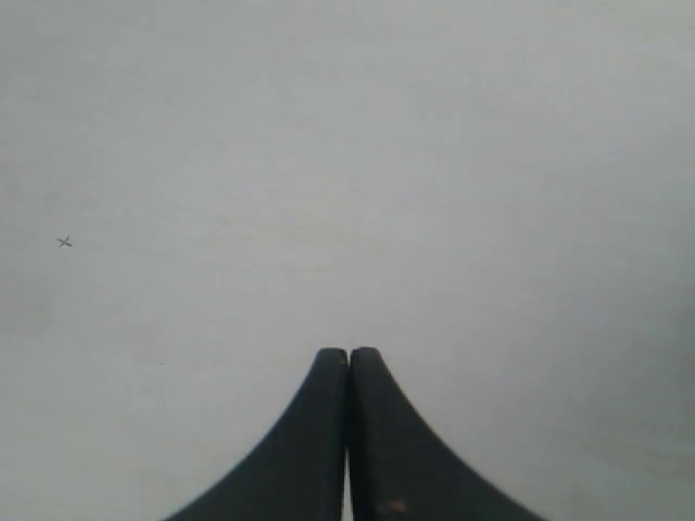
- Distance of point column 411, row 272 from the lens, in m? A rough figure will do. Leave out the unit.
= 0.34
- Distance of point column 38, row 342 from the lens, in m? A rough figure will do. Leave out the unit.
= 0.32
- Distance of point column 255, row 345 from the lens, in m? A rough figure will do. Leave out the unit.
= 0.33
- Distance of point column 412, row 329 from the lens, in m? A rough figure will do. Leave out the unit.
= 0.33
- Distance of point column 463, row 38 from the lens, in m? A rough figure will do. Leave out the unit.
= 0.37
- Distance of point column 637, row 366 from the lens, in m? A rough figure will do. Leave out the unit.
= 0.33
